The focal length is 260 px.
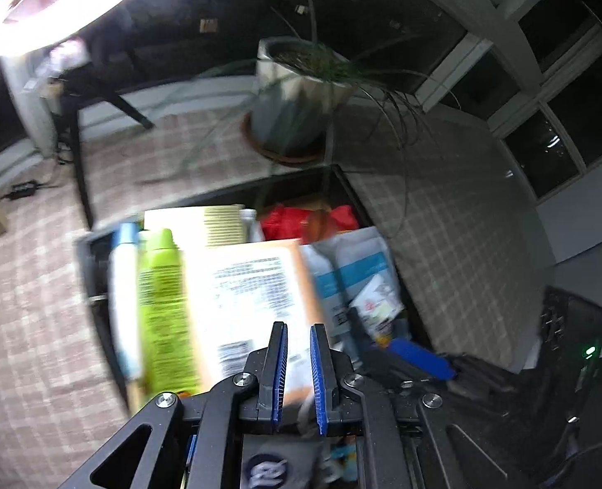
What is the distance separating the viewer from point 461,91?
640 millimetres

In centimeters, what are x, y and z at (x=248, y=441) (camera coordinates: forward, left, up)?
(13.5, 3.6, -13.4)

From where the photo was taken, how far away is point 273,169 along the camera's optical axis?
336 mm

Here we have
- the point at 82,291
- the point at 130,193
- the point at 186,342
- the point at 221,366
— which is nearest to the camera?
the point at 221,366

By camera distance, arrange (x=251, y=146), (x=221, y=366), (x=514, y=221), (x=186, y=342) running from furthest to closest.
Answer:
(x=514, y=221)
(x=251, y=146)
(x=186, y=342)
(x=221, y=366)

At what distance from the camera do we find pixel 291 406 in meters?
0.130

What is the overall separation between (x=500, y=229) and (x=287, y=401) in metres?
0.721

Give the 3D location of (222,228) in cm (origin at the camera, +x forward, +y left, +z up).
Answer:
(21.6, 6.9, 1.5)

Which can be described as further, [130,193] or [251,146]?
[251,146]

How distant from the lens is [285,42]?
0.250 metres

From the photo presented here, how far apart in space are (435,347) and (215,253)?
13.12 inches

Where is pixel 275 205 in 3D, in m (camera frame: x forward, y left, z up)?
(0.305, 0.030, 0.047)

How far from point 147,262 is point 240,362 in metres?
0.099

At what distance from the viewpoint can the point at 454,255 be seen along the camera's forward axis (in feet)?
1.352

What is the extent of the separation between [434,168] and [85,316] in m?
0.660

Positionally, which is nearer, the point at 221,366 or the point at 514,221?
the point at 221,366

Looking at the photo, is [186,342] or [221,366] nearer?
[221,366]

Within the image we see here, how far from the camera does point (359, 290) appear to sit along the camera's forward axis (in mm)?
226

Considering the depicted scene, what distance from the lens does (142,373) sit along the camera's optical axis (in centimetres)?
13.2

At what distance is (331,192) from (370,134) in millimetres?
222

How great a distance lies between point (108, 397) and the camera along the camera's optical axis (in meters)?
0.165

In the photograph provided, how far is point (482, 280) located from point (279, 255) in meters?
0.471

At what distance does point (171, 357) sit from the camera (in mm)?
144
